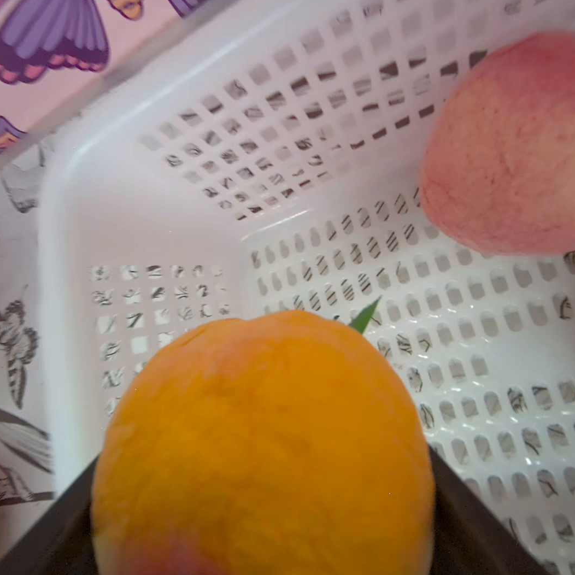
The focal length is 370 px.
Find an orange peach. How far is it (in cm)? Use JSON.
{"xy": [261, 415], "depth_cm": 6.5}
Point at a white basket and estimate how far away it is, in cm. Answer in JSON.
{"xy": [59, 250], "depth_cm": 15.0}
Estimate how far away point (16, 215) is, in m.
0.330
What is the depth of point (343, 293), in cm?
19.9
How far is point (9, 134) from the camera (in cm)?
36.1
